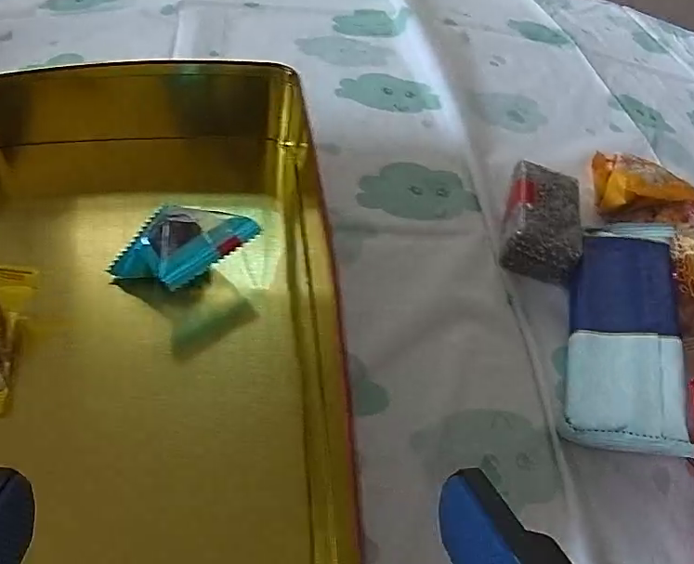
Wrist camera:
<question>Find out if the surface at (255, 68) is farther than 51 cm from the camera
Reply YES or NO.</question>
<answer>NO.</answer>
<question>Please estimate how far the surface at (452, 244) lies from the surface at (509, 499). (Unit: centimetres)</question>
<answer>12.4 cm.</answer>
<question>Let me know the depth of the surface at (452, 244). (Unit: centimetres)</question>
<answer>27.5 cm.</answer>
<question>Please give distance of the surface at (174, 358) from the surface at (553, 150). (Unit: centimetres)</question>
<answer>26.8 cm.</answer>
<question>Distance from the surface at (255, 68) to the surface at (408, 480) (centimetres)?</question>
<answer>19.5 cm.</answer>
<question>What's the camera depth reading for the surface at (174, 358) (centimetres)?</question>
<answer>21.1 cm.</answer>
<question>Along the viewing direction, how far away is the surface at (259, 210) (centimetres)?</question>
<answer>26.8 cm.</answer>
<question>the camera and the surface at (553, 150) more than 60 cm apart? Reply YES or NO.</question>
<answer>NO.</answer>
